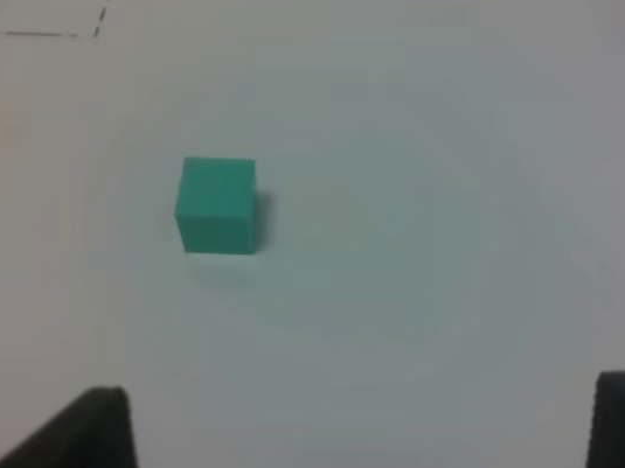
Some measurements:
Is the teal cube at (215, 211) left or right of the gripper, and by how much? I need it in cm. Left 5.7 centimetres.
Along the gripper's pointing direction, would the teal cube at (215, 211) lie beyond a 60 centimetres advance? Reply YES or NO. NO.
